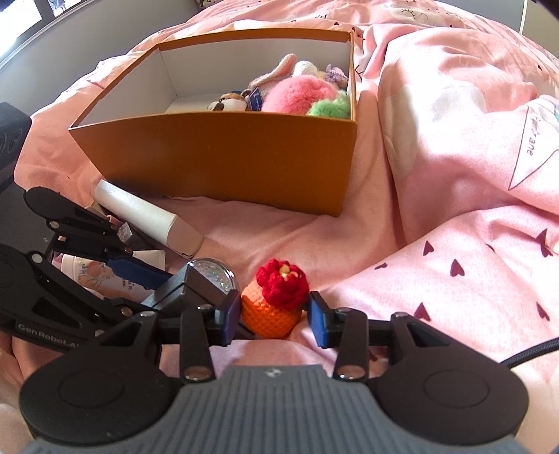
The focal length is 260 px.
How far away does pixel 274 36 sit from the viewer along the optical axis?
27.4 cm

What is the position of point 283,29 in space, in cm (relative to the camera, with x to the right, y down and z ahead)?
(1.1, -26.9, 26.3)

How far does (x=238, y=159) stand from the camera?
211mm

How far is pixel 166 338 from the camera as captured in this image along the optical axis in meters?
0.087

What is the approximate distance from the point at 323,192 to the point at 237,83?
26.0 centimetres

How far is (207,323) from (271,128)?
0.137 metres

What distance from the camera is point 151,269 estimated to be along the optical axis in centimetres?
18.4

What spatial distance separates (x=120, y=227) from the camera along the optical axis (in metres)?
0.251

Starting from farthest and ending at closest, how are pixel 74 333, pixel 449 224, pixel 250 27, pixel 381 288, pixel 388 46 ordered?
1. pixel 250 27
2. pixel 388 46
3. pixel 449 224
4. pixel 381 288
5. pixel 74 333

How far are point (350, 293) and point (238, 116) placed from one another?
142 millimetres

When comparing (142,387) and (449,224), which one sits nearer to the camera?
(142,387)

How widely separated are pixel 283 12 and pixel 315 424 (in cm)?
84.8

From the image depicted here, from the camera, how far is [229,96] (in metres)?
0.274

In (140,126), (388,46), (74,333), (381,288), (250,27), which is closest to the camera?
(74,333)

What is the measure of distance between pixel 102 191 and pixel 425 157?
0.337 m

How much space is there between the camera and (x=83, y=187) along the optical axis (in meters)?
0.319

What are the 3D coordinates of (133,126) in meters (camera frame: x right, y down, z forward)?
(-0.124, -0.097, 0.195)

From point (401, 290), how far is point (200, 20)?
965mm

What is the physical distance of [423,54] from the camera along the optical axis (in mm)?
203

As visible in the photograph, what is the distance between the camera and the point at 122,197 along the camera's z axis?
0.825ft

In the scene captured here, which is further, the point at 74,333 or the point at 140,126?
the point at 140,126

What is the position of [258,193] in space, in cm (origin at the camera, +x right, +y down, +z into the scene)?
(-1.5, -4.1, 24.8)

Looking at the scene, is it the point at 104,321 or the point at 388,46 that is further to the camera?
the point at 388,46
